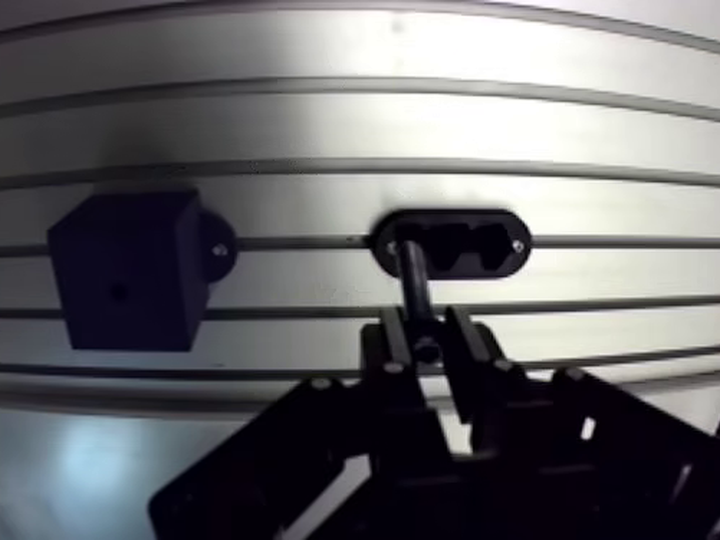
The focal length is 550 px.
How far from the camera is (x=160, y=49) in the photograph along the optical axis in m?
0.29

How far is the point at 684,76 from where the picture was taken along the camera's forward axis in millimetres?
319

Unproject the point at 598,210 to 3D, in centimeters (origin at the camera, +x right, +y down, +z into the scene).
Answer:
(16.4, -4.1, 35.3)

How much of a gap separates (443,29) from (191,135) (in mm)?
163

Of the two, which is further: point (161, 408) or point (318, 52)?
point (161, 408)

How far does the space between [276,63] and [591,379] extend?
9.81 inches

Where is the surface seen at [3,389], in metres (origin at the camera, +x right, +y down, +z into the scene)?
(-0.292, 0.099, 0.377)

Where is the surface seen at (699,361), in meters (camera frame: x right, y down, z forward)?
(0.301, 0.079, 0.416)

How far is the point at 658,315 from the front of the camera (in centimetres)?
39.1

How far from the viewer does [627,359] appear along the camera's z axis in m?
0.41

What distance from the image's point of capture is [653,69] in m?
0.32

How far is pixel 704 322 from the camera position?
0.40 meters

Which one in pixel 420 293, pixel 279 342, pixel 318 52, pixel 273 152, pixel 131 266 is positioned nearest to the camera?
pixel 420 293

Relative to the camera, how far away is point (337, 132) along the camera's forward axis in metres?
0.32

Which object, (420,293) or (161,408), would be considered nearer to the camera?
(420,293)

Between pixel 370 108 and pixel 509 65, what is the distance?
9.0 centimetres

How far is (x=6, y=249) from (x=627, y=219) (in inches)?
17.46

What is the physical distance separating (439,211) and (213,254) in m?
0.14

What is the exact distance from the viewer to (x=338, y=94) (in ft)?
1.02

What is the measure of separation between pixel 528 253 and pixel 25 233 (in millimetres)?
338

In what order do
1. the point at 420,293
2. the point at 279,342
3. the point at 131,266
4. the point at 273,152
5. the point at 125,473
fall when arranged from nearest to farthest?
1. the point at 420,293
2. the point at 131,266
3. the point at 273,152
4. the point at 279,342
5. the point at 125,473

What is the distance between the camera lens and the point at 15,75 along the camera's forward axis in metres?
0.28

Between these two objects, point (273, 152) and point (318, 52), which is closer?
point (318, 52)
